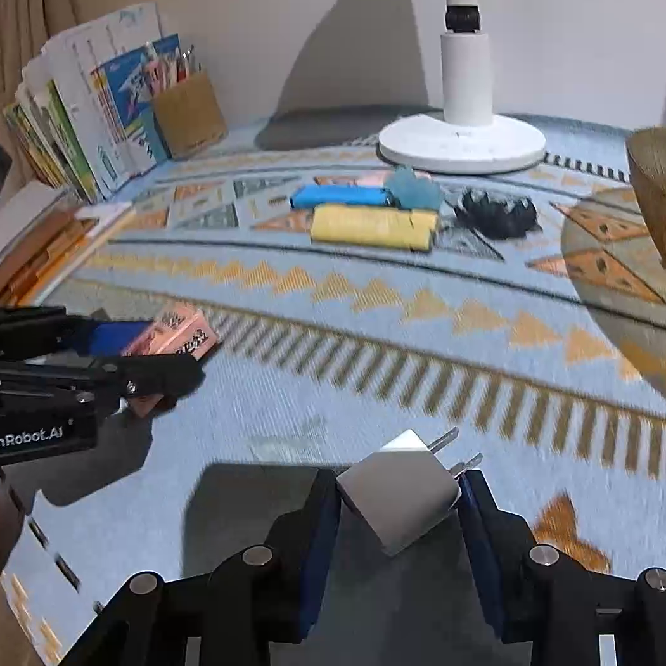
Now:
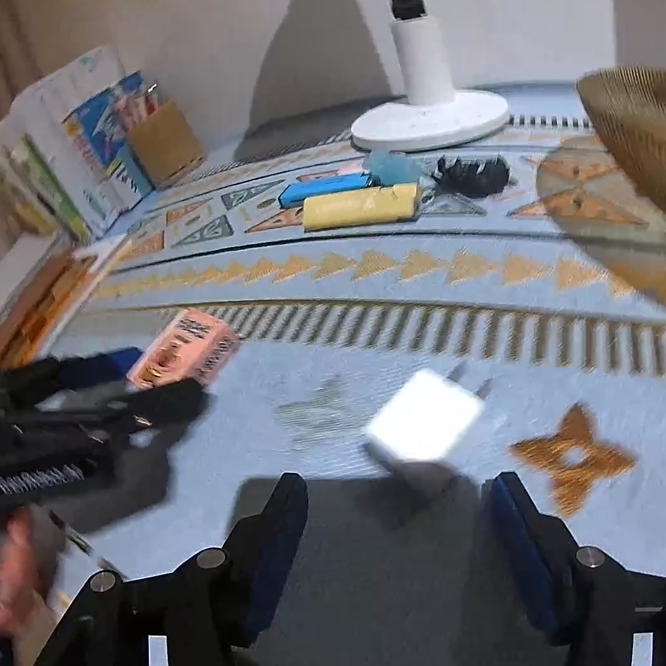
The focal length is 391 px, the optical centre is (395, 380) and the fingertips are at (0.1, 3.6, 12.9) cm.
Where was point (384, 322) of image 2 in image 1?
[378, 366]
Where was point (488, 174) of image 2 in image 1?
[515, 218]
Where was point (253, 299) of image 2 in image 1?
[246, 308]
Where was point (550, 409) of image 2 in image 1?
[536, 495]
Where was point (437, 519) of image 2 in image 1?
[400, 574]
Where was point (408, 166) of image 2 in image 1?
[431, 191]
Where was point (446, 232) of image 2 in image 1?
[460, 274]
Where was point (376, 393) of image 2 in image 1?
[358, 445]
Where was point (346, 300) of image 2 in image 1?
[342, 331]
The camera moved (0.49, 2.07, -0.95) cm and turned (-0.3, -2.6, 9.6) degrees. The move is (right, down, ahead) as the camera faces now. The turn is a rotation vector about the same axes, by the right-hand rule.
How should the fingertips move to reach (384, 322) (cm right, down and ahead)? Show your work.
In image 1: (378, 366)
Lens distortion: small
Corrected for the turn = (378, 366) rotated by (0.3, 2.6, -9.6) degrees = (393, 366)
Shift in y = 366 − 322 = 44 px
Pixels from centre = 366 − 380 = -14 px
Depth = (focal length × move down − pixels from centre × move ahead) / shift = (391 × 2.07 − (-14) × (-0.95)) / 44 = (809.37 − 13.3) / 44 = 796.07 / 44 = 18.1 cm
Right of the camera = (x − centre x) × depth / focal length = (384 − 395) × 18.1 / 391 = -0.5 cm
Down from the camera = (y − centre y) × depth / focal length = (322 − 380) × 18.1 / 391 = -2.7 cm
Offset = (right, down, depth) − fingertips = (-0.5, -2.7, 18.1) − (0.1, 3.6, 12.9) = (-0.6, -6.3, 5.2) cm
Would closing now pinch that exact spot? no
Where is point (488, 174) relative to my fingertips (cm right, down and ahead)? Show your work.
In image 1: (515, 218)
Lens distortion: too large to triangulate
Estimated depth ≈ 21.7 cm
Right of the camera ≈ 5.9 cm
Down from the camera ≈ -13.0 cm
Offset = (right, down, depth) − fingertips = (5.9, -13.0, 21.7) − (0.1, 3.6, 12.9) = (5.8, -16.6, 8.8) cm
Would closing now pinch that exact spot? no
